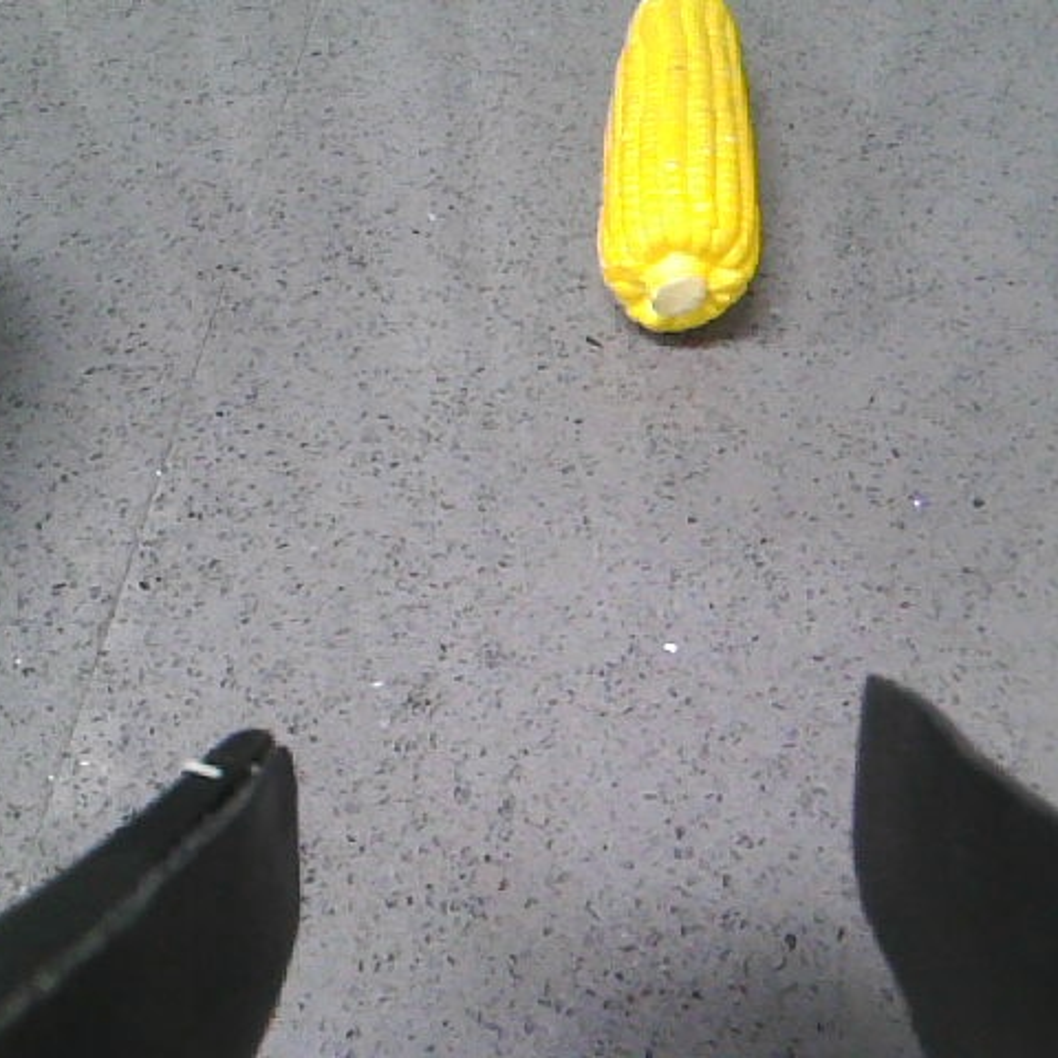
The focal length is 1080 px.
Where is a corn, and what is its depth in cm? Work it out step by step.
Position in the image: (679, 221)
Opposite edges: (605, 165), (754, 165)
Apparent span = 754 - 605 = 149 px
True span ≈ 4.7 cm
Distance from the camera = focal length * true span / apparent span = 1080 * 4.7 / 149 = 34.1 cm
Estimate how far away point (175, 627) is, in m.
0.288
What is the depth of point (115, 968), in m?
0.074
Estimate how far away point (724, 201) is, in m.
0.321
